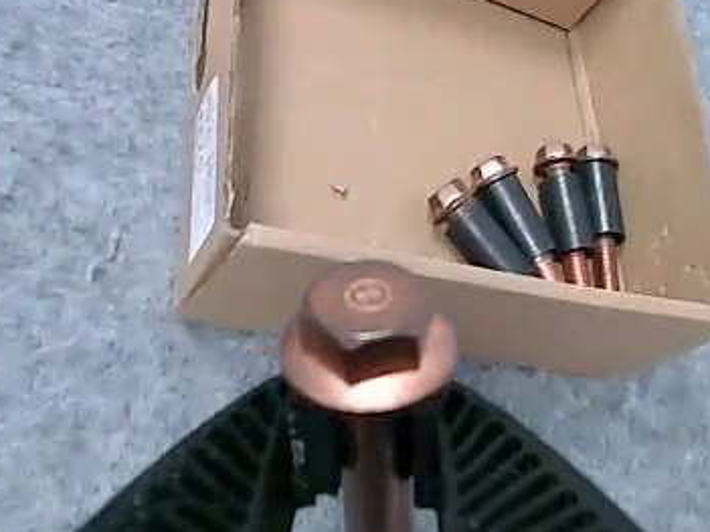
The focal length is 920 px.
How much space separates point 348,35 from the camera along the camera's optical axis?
1.267 ft

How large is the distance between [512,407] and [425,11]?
7.25 inches

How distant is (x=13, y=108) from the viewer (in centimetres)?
31.5

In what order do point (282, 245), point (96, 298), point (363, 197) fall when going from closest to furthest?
point (282, 245)
point (96, 298)
point (363, 197)

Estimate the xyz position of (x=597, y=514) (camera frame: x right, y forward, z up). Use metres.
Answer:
(0.026, 0.098, -0.027)

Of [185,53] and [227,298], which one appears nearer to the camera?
[227,298]

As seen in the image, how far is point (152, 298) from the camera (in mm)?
304

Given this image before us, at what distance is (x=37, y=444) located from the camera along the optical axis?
0.272 m

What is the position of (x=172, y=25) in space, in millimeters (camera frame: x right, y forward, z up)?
(-70, 354, 93)

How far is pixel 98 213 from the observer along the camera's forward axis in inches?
12.20

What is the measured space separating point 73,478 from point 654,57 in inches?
11.00

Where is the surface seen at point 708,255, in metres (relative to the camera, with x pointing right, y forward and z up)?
(0.131, 0.334, 0.004)

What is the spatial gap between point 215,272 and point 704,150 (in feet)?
0.652

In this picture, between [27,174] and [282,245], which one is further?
[27,174]

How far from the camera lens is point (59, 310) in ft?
0.955

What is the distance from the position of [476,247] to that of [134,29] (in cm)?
15.3

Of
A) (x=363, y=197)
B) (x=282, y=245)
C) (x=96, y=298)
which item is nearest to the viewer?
(x=282, y=245)

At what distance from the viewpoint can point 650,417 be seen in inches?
14.24

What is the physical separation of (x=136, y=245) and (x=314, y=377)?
206 millimetres

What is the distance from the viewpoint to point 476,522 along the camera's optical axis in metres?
0.099

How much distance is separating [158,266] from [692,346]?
0.627ft

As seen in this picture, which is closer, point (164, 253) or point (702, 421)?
point (164, 253)

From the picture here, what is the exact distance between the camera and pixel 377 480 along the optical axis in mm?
124
